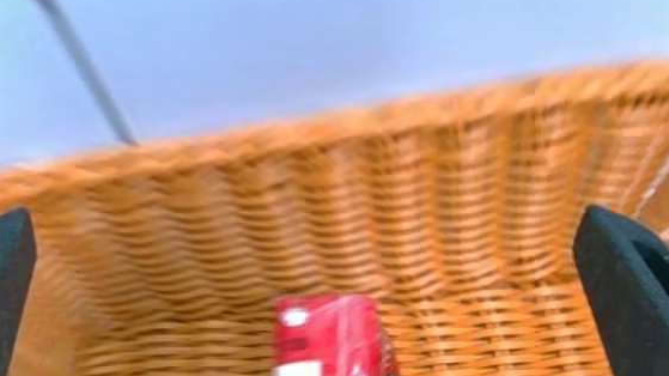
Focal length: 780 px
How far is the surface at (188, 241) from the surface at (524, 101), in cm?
~13.1 centimeters

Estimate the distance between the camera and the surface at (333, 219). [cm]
That's 29.4 centimeters.

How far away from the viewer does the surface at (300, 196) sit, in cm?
The surface at (300, 196) sits about 28.6 centimeters away.

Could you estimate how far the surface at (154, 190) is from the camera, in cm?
Close to 27.9 centimeters.

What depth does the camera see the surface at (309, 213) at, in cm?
It's about 29.2 centimeters away.

